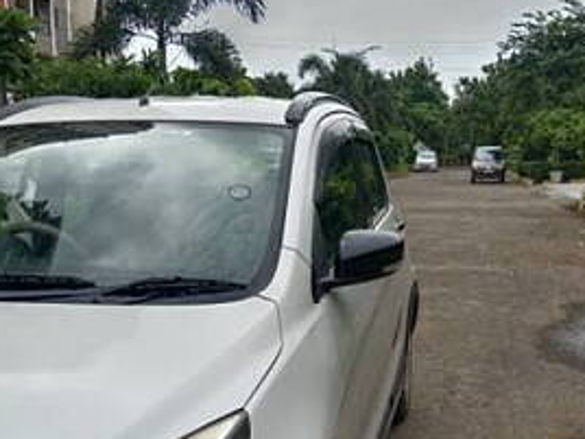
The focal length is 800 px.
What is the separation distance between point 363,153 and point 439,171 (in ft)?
147

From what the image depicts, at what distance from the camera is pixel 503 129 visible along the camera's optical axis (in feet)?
148

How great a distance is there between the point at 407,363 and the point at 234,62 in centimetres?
1740

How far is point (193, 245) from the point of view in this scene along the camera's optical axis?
7.44 feet

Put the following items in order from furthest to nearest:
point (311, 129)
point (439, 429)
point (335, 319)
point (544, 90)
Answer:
point (544, 90) → point (439, 429) → point (311, 129) → point (335, 319)

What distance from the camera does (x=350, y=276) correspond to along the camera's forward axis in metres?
2.29

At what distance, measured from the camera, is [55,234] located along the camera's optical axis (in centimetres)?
234

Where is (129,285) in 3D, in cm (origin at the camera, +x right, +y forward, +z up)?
(-43, 209, -17)

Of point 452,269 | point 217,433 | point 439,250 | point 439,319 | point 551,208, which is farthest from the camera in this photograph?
point 551,208

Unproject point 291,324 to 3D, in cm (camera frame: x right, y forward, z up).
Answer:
(0, 203, -27)

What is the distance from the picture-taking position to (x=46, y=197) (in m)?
2.50

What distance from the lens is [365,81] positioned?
38.4m

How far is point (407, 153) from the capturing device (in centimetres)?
4346

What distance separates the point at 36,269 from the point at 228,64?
18.8m

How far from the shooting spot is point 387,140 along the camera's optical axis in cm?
3999

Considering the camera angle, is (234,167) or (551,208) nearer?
(234,167)

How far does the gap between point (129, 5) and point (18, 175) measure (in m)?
18.9

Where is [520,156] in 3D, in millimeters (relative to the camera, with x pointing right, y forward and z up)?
(9470, 34132, 2576)

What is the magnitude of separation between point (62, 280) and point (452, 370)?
379 centimetres

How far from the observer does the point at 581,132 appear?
23.5m

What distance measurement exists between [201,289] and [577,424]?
3030 millimetres

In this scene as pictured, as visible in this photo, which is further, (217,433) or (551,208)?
(551,208)

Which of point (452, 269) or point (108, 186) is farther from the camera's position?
point (452, 269)
